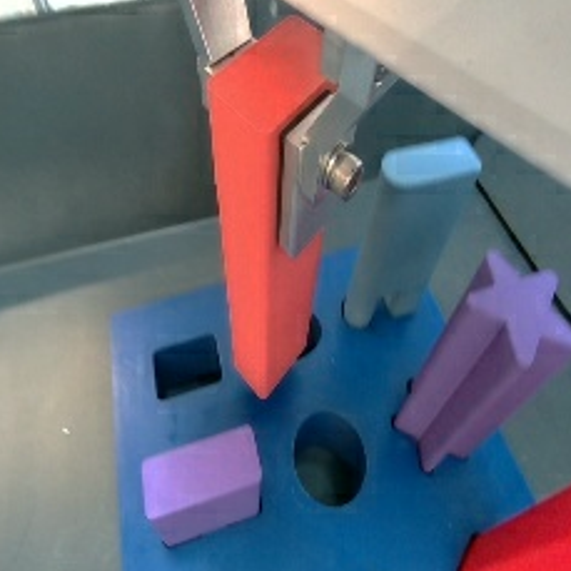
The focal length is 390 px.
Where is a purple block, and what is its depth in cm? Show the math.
Pixel: (200, 487)
Opposite edges: (145, 507), (260, 465)
Apparent size = sqrt((260 - 145)**2 + (507 - 465)**2) = 122 px
Real size ~ 5.2 cm
Depth = focal length * real size / apparent size = 390 * 5.2 / 122 = 16.6 cm
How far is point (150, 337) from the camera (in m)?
0.265
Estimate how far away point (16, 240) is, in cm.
34.3
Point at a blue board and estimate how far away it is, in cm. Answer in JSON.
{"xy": [407, 529], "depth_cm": 21.2}
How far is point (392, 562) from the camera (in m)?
0.205
